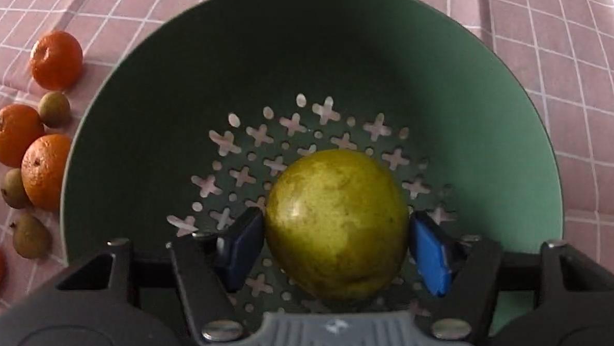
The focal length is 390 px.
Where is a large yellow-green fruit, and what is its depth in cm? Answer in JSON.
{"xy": [336, 210], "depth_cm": 12.5}
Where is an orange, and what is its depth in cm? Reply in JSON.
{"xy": [57, 53], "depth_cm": 21.0}
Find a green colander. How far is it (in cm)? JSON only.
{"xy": [261, 77], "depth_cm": 21.0}
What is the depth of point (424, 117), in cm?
20.5
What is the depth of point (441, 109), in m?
0.19
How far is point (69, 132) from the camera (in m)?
0.21
